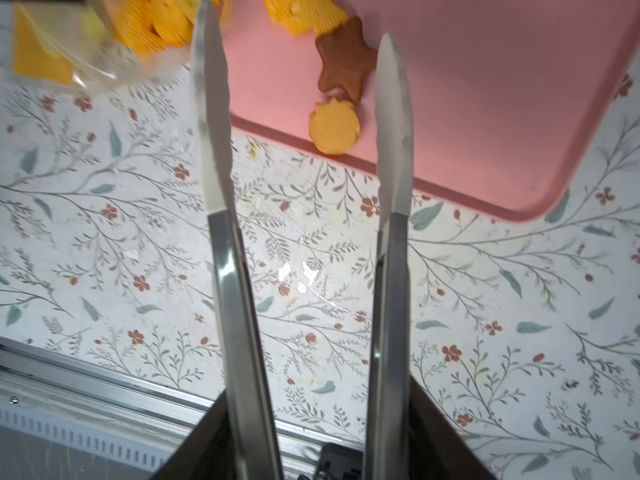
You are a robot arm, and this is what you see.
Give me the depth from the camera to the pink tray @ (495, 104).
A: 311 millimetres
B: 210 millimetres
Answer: B
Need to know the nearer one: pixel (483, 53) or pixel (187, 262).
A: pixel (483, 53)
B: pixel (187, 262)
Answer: A
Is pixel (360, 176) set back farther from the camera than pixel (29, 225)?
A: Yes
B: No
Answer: B
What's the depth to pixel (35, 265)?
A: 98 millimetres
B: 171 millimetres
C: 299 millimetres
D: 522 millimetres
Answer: C
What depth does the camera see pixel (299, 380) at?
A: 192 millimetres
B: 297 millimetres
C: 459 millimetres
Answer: B
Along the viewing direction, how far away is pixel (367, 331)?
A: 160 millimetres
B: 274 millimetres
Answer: B
